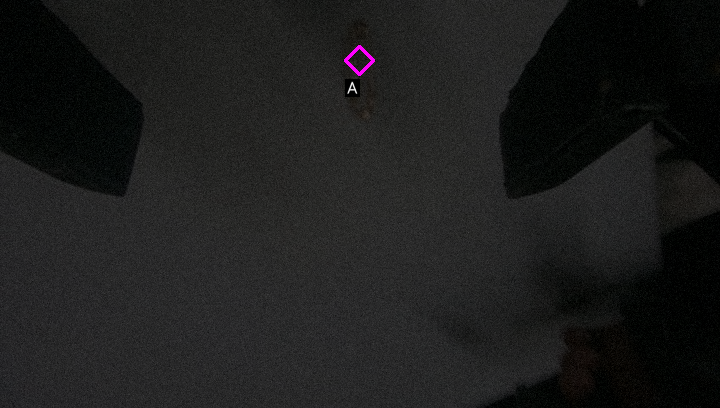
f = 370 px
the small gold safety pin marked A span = 4.0 cm
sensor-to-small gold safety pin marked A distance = 14.9 cm
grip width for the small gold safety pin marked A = 1.2 cm
